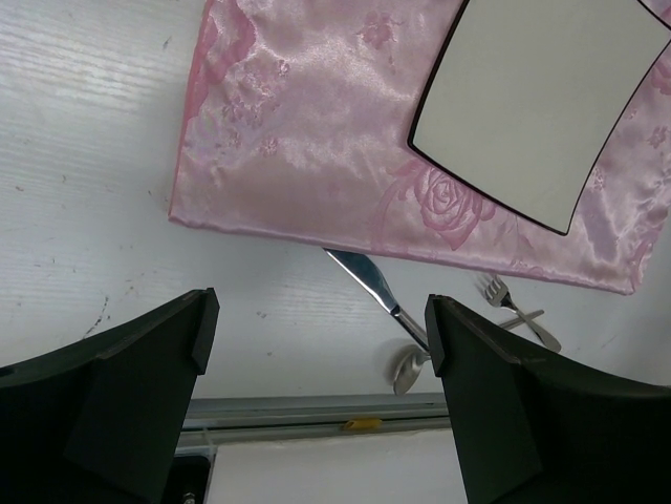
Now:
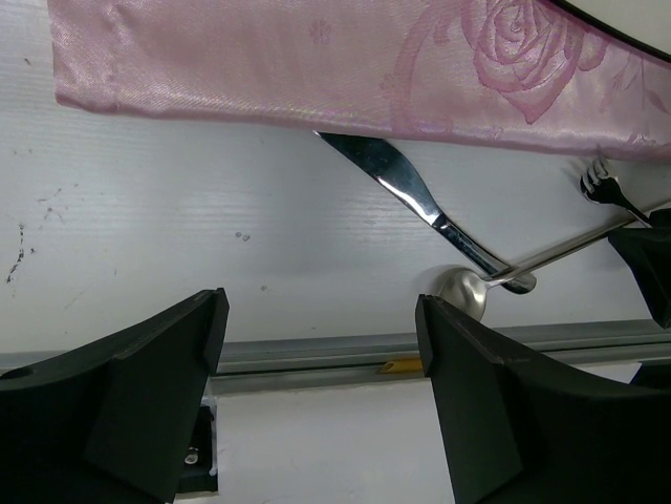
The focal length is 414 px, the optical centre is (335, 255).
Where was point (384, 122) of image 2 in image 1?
[366, 244]
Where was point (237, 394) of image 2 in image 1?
[234, 444]
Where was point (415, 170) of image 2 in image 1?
[382, 275]
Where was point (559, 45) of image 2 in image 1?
[469, 205]
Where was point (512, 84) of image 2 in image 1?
[443, 226]
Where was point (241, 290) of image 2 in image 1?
[252, 354]
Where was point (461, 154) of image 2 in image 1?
[411, 266]
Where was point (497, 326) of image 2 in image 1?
[431, 391]
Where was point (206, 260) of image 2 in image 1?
[232, 331]
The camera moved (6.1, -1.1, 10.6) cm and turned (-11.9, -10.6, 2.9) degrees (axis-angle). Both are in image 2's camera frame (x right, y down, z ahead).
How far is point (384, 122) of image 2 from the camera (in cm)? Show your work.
Match in image 1: (366, 244)
Lens distortion: small
With the camera's turn undone = (366, 244) rotated by (11.9, 10.6, -2.9) degrees = (444, 150)
Parallax in x = 444 - 384 = 60 px
Pixels from centre = 444 - 335 = 109 px
Depth = (focal length × move right - pixels from centre × move ahead) / parallax = (414 × 6.1 - 109 × 10.6) / 60 = (2525.4 - 1155.4) / 60 = 1370 / 60 = 22.8 cm
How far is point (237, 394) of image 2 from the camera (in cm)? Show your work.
Match in image 1: (234, 444)
Lens distortion: small
With the camera's turn undone = (234, 444) rotated by (11.9, 10.6, -2.9) degrees = (323, 347)
Parallax in x = 323 - 237 = 86 px
Pixels from centre = 323 - 335 = -12 px
Depth = (focal length × move right - pixels from centre × move ahead) / parallax = (414 × 6.1 - (-12) × 10.6) / 86 = (2525.4 - (-127.2)) / 86 = 2652.6 / 86 = 30.8 cm
